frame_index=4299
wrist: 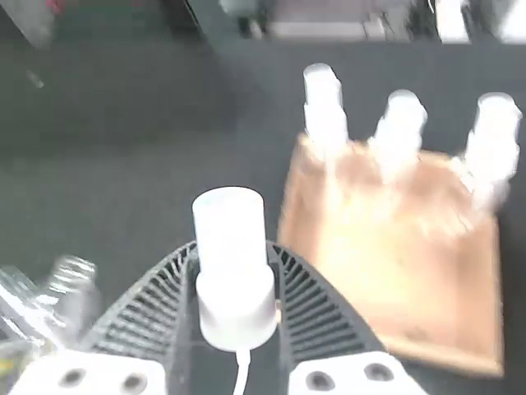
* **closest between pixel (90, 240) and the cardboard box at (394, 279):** The cardboard box at (394, 279)
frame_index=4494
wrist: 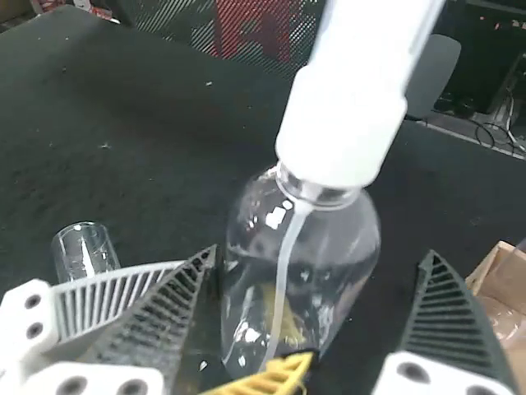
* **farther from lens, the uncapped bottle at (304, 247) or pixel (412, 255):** Pixel (412, 255)
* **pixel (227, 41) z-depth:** 58 centimetres
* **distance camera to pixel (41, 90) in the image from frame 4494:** 44 centimetres
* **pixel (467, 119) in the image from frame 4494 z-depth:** 142 centimetres
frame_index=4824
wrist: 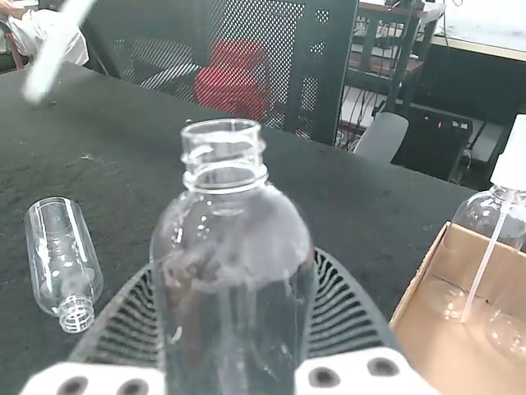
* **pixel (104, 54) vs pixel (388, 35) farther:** Pixel (388, 35)
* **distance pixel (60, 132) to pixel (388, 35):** 92 centimetres
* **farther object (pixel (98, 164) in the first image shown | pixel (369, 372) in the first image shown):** Pixel (98, 164) in the first image shown
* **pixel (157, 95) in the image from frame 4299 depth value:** 43 centimetres
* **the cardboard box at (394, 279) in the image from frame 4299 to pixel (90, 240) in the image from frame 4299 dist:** 29 centimetres
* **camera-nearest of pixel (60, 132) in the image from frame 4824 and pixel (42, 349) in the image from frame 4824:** Pixel (42, 349) in the image from frame 4824
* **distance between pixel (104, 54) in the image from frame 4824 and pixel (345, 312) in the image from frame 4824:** 64 centimetres
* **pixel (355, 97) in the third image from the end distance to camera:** 40 centimetres
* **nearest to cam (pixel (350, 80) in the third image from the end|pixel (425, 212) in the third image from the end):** Pixel (425, 212) in the third image from the end
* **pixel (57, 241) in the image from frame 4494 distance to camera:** 27 centimetres
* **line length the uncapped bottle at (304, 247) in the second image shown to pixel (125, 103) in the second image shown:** 37 centimetres
